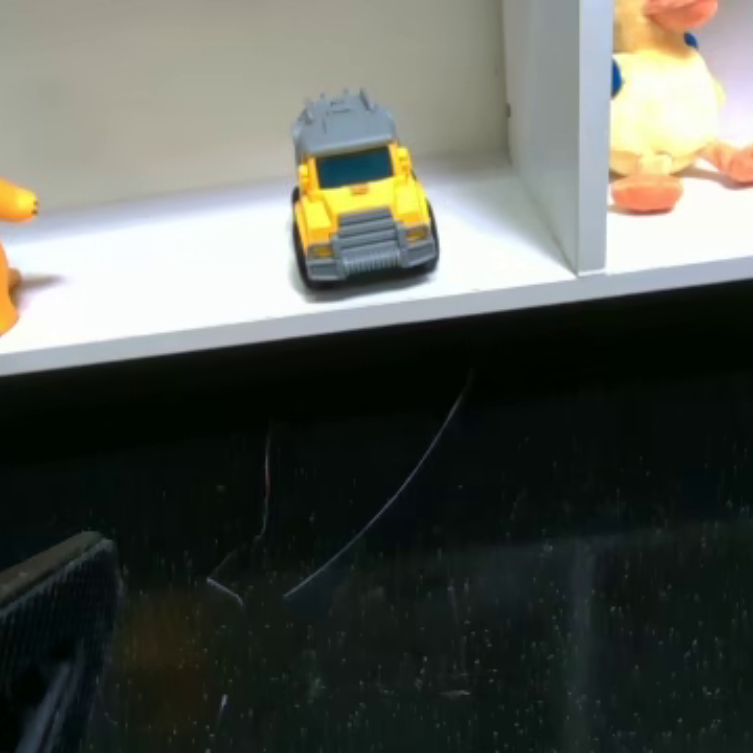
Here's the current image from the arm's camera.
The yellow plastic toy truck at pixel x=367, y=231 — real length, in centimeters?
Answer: 8 cm
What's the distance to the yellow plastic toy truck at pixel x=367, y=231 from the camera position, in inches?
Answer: 11 in
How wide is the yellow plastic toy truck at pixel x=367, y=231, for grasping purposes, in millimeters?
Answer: 54 mm
